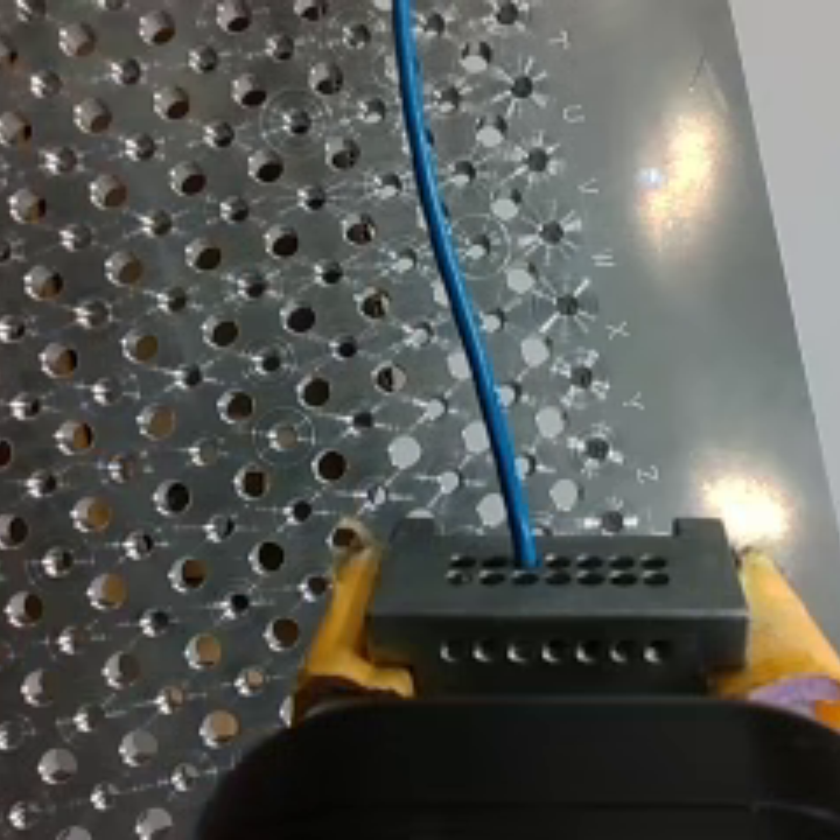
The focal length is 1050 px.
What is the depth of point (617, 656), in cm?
11.8
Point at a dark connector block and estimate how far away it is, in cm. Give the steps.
Location: (614, 621)
Edge pixels: (368, 610), (743, 606)
Span in the image = √((743 − 368)² + (610 − 606)²) = 375 px
Physical span ≈ 4.2 cm
Depth = focal length × physical span ÷ span in the image = 1050 × 4.2 ÷ 375 = 11.8 cm
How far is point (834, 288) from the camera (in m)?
0.304
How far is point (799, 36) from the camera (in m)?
0.304
